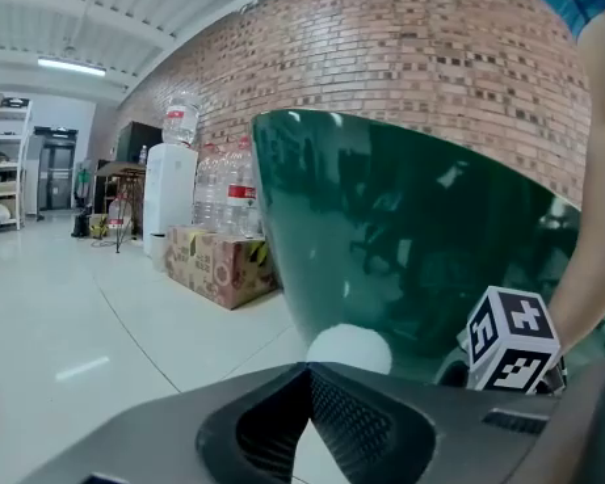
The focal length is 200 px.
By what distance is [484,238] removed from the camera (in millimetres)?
225

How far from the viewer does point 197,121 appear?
149.8cm

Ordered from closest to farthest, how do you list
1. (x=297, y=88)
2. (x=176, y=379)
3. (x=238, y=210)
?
(x=176, y=379) → (x=238, y=210) → (x=297, y=88)

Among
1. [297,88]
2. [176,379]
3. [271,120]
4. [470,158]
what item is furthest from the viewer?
[297,88]

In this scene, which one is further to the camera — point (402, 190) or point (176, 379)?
point (176, 379)

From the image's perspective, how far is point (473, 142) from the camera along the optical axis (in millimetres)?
680

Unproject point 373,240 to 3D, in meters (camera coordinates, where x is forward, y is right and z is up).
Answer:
(0.283, 0.104, 0.003)

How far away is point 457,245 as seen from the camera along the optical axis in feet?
0.789

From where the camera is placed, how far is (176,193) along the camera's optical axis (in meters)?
1.285

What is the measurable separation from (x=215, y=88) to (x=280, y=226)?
176.3 centimetres

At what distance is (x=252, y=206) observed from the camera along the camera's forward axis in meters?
0.959

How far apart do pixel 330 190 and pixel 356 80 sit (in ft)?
3.352

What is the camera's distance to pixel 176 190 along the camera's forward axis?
1283 mm

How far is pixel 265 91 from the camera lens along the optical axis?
3.782 feet

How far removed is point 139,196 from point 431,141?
9.330 ft

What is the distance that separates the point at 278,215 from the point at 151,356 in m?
0.560

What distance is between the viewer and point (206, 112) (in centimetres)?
143.8

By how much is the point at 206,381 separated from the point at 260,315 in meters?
0.395

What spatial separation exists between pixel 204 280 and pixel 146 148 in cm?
164.9

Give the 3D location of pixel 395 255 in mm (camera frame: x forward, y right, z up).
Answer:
(273, 136, -18)

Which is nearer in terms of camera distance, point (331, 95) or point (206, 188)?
point (331, 95)

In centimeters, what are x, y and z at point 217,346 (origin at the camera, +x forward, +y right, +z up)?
(55.6, -27.7, -33.6)

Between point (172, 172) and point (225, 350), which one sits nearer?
point (225, 350)
